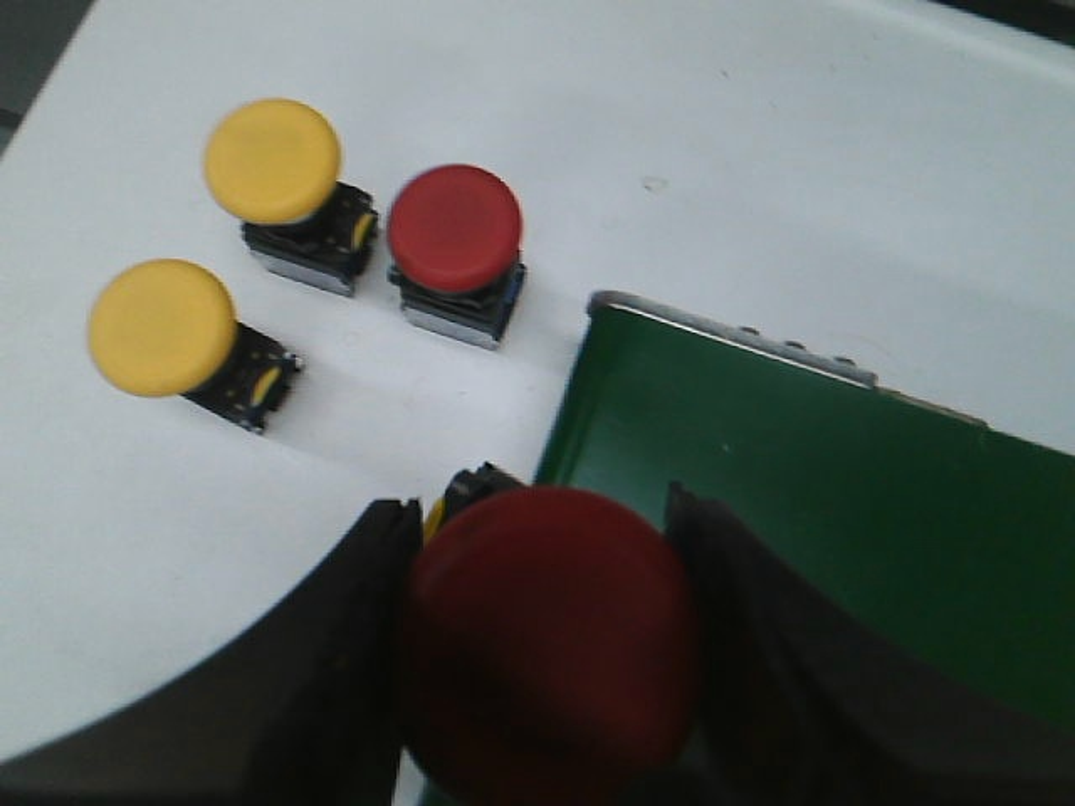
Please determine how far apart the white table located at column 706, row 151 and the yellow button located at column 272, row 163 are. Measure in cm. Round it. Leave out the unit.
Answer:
17
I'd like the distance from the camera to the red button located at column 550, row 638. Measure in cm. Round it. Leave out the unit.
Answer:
10
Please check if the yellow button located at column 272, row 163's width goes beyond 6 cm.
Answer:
No
